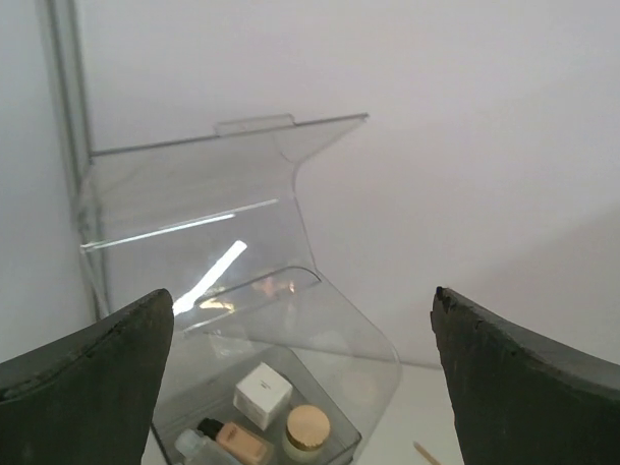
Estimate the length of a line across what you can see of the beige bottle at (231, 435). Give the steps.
Real span ≈ 9.4 cm
Endpoints: (209, 418), (268, 463)
Span in the image = √((268 - 209)² + (463 - 418)²) = 74 px
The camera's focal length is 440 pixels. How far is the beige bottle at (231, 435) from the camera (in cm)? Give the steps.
Distance from the camera = focal length × real span / span in the image = 440 × 9.4 / 74 = 55.9 cm
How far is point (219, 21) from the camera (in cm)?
51.3
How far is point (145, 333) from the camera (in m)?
0.122
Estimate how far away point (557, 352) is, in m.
0.088
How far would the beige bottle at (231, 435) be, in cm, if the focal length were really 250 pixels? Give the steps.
Distance from the camera = focal length × real span / span in the image = 250 × 9.4 / 74 = 31.8 cm
